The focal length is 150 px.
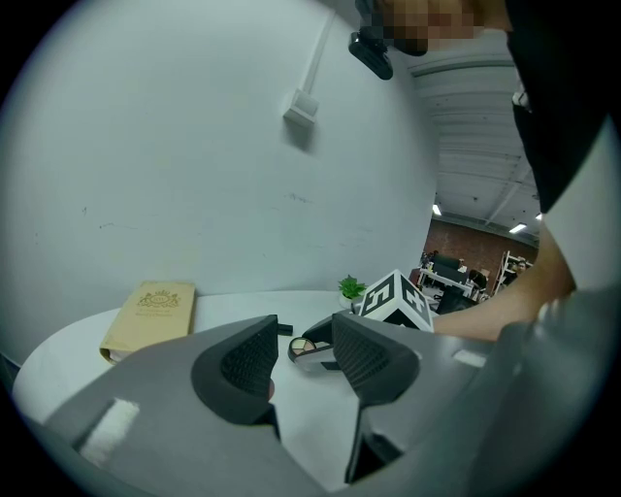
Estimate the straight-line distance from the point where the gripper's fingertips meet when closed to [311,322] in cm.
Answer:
30.6

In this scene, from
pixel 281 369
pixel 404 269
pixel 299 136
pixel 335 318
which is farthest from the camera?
pixel 404 269

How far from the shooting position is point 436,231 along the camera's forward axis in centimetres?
414.8

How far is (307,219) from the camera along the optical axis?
19.12 inches

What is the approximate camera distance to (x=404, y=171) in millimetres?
793

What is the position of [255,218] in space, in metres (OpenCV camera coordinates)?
(-0.145, -0.075, 0.391)

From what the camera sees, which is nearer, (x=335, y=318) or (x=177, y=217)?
(x=335, y=318)

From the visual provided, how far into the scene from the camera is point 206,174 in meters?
0.286

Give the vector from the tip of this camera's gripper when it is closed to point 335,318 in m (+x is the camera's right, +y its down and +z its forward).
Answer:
(0.015, 0.006, 0.001)

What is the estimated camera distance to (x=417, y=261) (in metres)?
1.573

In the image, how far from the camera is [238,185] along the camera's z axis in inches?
13.28

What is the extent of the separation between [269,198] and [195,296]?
0.348 m

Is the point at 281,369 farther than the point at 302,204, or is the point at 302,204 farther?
the point at 302,204

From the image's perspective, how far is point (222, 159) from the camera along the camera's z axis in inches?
11.64

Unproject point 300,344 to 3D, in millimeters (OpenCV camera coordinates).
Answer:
(-13, 177, 234)

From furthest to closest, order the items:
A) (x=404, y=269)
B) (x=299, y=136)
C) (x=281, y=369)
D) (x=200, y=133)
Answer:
(x=404, y=269) > (x=299, y=136) > (x=200, y=133) > (x=281, y=369)

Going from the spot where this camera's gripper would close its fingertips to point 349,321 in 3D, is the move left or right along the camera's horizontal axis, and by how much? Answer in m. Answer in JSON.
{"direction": "right", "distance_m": 0.023}

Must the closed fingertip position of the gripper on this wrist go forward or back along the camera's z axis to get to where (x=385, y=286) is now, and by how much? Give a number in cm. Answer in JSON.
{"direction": "forward", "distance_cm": 5.1}

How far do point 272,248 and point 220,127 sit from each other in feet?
1.170

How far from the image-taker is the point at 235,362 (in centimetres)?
6.2

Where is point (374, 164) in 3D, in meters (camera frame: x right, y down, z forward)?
(0.311, -0.381, 0.601)

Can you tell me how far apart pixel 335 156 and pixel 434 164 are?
161.0cm

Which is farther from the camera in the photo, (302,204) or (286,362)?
(302,204)

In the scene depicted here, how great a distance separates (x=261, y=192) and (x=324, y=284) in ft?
1.494

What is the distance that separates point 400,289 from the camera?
0.136 meters

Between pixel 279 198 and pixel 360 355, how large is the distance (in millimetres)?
410
